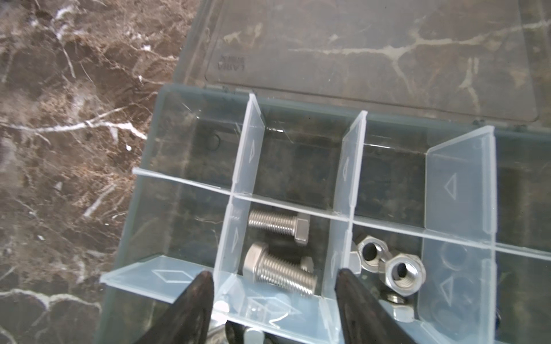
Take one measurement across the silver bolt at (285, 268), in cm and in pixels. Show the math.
True size ≈ 5.6 cm
Endpoints: (244, 259), (316, 276)
Apparent size = √((316 - 244)² + (276 - 259)²) = 74 px
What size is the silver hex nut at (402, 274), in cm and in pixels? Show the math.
True size ≈ 3.0 cm
Endpoints: (383, 281), (424, 267)
Apparent size = √((424 - 383)² + (281 - 267)²) = 43 px
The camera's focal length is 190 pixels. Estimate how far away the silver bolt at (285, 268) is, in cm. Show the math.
Distance from the camera = focal length · true size / apparent size = 190 · 5.6 / 74 = 14.4 cm
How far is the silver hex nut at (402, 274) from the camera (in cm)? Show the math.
Distance from the camera = focal length · true size / apparent size = 190 · 3.0 / 43 = 13.3 cm
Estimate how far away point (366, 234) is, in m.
0.15
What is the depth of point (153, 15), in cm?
21.9
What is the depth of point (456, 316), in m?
0.12
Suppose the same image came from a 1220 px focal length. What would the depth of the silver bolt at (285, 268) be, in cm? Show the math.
Distance from the camera = focal length · true size / apparent size = 1220 · 5.6 / 74 = 92.3 cm
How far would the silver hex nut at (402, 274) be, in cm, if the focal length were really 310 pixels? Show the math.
Distance from the camera = focal length · true size / apparent size = 310 · 3.0 / 43 = 21.6 cm
